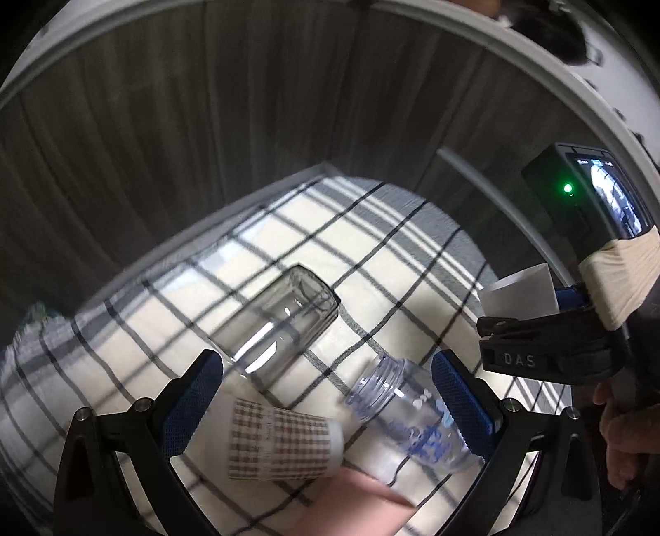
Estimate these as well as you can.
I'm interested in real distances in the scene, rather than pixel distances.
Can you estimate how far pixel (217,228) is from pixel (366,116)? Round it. 62 cm
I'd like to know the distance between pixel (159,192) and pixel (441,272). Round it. 66 cm
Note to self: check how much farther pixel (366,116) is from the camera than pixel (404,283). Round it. 39 cm
